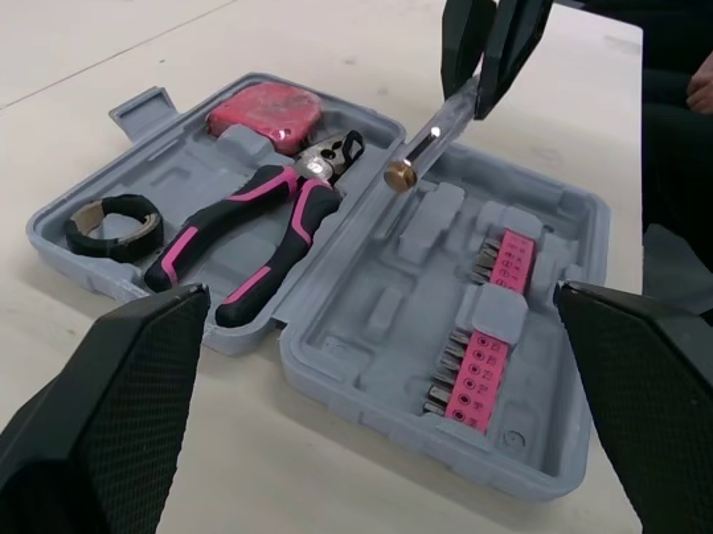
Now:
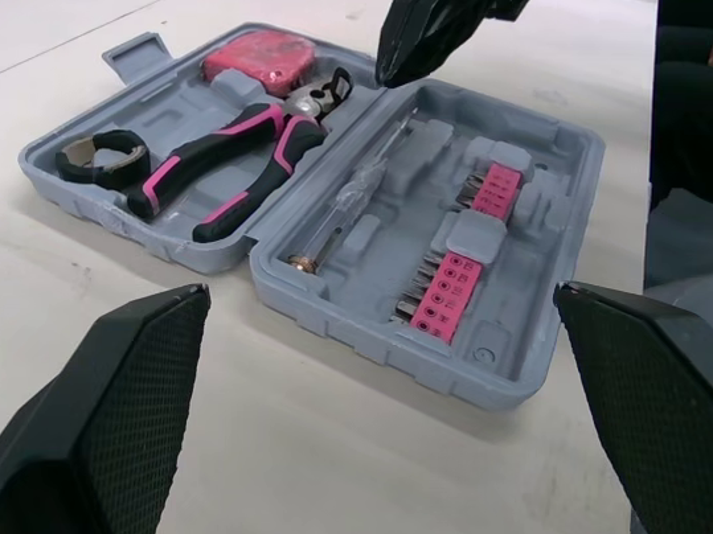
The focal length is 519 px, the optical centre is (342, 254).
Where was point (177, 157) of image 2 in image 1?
[194, 228]
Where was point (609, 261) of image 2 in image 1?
hidden
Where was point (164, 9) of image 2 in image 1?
[162, 47]
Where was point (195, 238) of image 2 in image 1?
[219, 319]
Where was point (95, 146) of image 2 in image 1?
[104, 210]
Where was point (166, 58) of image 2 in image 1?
[171, 113]
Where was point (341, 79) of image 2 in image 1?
[355, 142]
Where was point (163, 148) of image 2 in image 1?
[176, 216]
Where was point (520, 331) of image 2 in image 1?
[547, 413]
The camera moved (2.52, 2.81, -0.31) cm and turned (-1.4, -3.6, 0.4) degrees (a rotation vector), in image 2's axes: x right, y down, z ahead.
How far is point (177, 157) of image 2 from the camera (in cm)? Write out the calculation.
Match in image 1: (194, 228)
Lens distortion: small
Corrected for the turn = (194, 228) rotated by (1.4, 3.6, -0.4) degrees = (228, 217)
Parallax in y = 217 − 157 = 60 px
Pixels from centre = 217 − 254 = -37 px
Depth = (focal length × move down − pixels from centre × move ahead) / parallax = (519 × 2.81 − (-37) × (-0.31)) / 60 = (1458.39 − 11.47) / 60 = 1446.92 / 60 = 24.1 cm
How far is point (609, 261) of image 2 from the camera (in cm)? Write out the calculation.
Match in image 1: hidden, so can't triangulate
Depth by eye ≈ 25.0 cm
